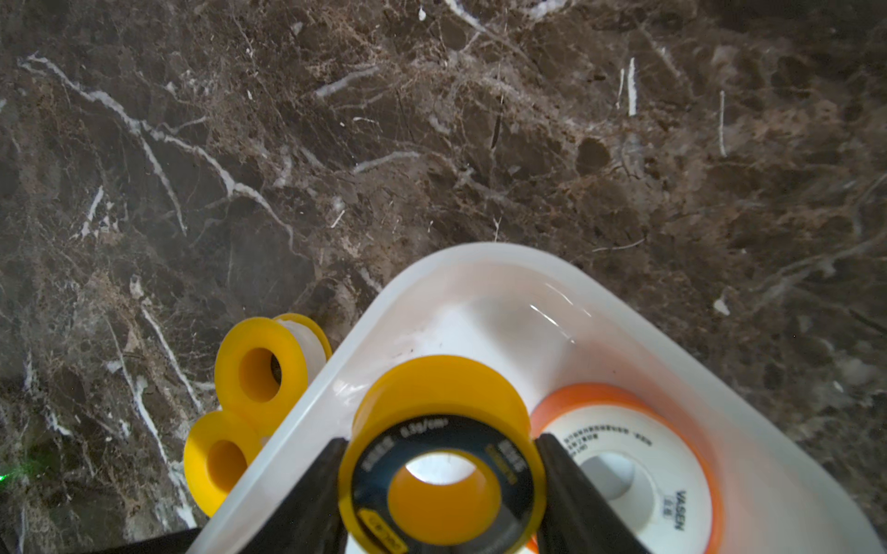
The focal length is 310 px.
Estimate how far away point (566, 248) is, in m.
0.155
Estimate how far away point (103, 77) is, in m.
0.236
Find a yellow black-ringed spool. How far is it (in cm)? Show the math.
Location: (433, 393)
Edges: (344, 454), (538, 454)
Apparent size = 538 − 344 = 194 px
Physical size ≈ 4.7 cm
Depth = focal length × physical size / apparent size = 310 × 4.7 / 194 = 7.5 cm
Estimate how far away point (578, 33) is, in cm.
15.7
